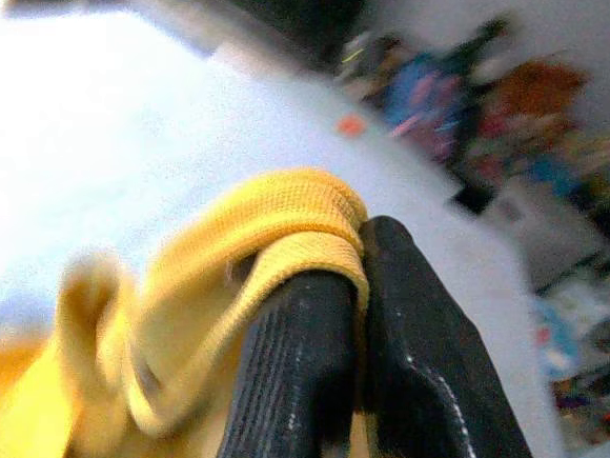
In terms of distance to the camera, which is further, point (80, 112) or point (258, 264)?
point (80, 112)

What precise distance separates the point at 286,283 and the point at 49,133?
0.451 meters

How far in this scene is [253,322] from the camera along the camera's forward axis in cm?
6.4

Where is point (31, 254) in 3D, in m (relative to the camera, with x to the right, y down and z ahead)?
(-0.203, 0.019, 0.318)

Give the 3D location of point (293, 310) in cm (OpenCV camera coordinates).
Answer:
(-0.2, 1.1, 6.1)

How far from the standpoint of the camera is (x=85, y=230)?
35.8 centimetres

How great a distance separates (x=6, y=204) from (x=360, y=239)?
0.356 metres

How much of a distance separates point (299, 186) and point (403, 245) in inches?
0.90

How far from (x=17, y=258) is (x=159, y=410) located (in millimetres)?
265

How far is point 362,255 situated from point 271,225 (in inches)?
0.70

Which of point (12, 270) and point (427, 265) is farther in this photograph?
point (12, 270)

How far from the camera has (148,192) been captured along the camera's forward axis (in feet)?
1.416

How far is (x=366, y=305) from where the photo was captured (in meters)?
0.071

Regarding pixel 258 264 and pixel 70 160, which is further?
pixel 70 160

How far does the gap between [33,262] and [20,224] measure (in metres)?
0.040

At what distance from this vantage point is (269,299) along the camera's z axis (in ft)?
0.217

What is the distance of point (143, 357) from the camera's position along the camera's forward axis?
0.345 feet

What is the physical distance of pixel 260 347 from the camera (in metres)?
0.059

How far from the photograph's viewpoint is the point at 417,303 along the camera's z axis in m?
0.065

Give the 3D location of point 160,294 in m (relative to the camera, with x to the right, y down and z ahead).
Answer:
(-0.030, 0.014, 0.089)

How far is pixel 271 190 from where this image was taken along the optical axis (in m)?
0.085

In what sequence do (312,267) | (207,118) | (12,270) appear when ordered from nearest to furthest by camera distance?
(312,267), (12,270), (207,118)

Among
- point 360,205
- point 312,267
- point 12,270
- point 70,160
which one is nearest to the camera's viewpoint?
point 312,267
